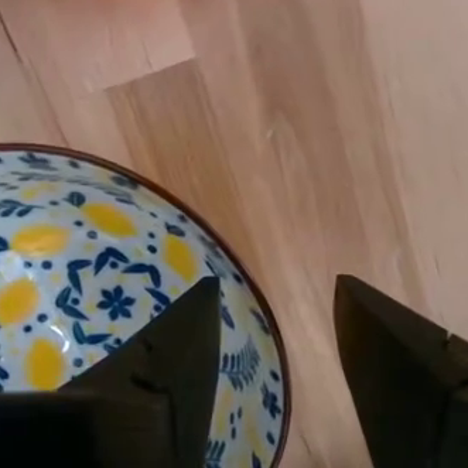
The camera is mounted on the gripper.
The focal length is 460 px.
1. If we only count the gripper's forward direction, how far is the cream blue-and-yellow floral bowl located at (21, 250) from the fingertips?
Around 3.7 centimetres
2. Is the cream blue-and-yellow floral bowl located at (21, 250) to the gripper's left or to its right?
Left
